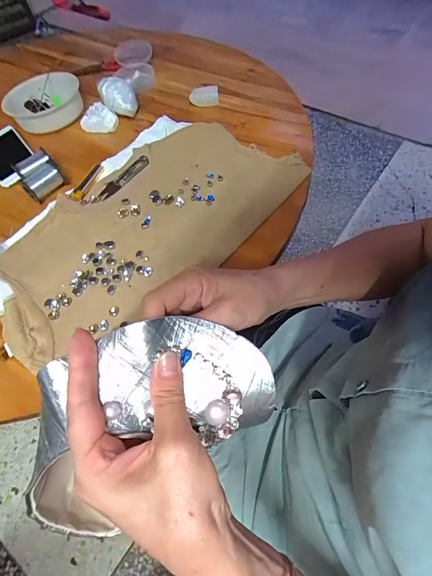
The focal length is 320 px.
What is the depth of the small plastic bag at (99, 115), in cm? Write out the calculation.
Edge pixels: (80, 121), (118, 121)
Physical span ≈ 7.3 cm
Span in the image = 118 - 80 = 38 px
Distance = focal length * physical span / span in the image = 320 * 7.3 / 38 = 61.5 cm
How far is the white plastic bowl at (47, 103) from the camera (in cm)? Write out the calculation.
Edge pixels: (1, 103), (83, 103)
Physical span ≈ 16.3 cm
Span in the image = 83 - 1 = 82 px
Distance = focal length * physical span / span in the image = 320 * 16.3 / 82 = 63.6 cm
